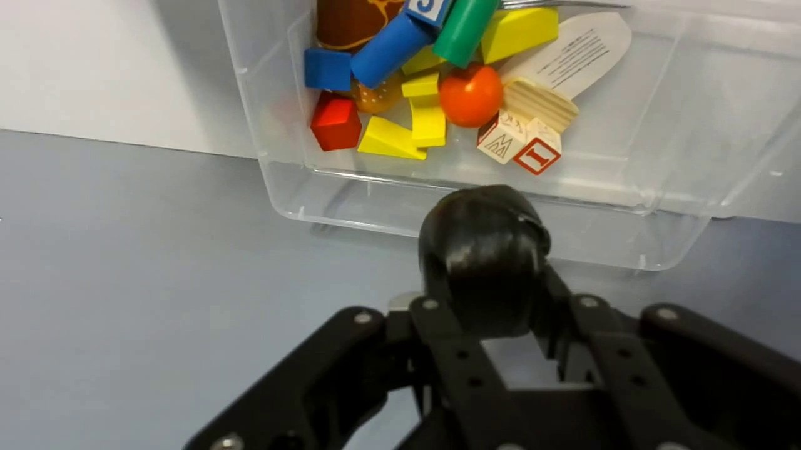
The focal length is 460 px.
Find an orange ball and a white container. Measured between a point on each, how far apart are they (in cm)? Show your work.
Orange ball: pixel (471, 88), depth ≈ 35.8 cm
White container: pixel (691, 111), depth ≈ 39.1 cm
Difference across the image ≈ 19.2 cm
Depth difference = 39.1 - 35.8 = 3.3 cm
Total distance = sqrt(difference across the image^2 + depth difference^2) = sqrt(19.2^2 + 3.3^2) = 19.5 cm
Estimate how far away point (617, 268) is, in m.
0.46
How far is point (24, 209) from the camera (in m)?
0.48
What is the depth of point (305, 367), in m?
0.10
